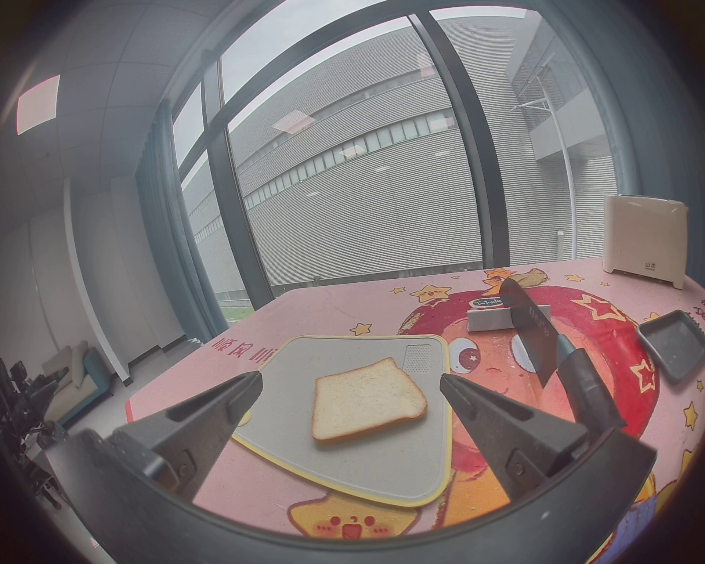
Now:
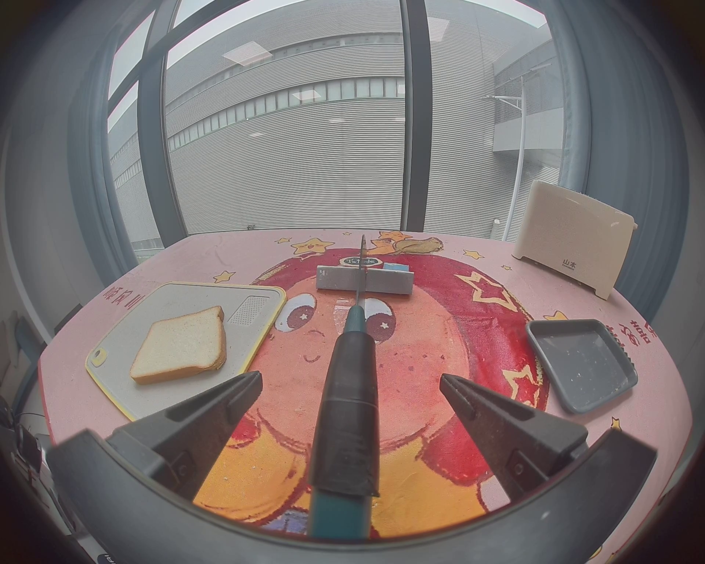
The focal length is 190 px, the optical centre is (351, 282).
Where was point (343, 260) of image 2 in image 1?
[472, 303]
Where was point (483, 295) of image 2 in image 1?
[598, 314]
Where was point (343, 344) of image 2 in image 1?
[571, 359]
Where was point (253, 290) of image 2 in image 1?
[409, 340]
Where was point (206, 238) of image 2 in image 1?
[311, 292]
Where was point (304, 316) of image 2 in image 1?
[473, 358]
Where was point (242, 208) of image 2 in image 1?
[324, 261]
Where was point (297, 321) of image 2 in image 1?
[469, 363]
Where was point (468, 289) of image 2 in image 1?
[586, 311]
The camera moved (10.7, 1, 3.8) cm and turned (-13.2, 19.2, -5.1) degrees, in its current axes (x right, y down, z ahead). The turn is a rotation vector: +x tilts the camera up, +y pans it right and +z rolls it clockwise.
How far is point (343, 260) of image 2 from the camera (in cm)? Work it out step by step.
Same point in image 1: (472, 303)
Lens distortion: too large to triangulate
Depth: about 29.5 cm
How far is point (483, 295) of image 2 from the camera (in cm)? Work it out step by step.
Same point in image 1: (598, 314)
Lens distortion: too large to triangulate
Depth: about 20.9 cm
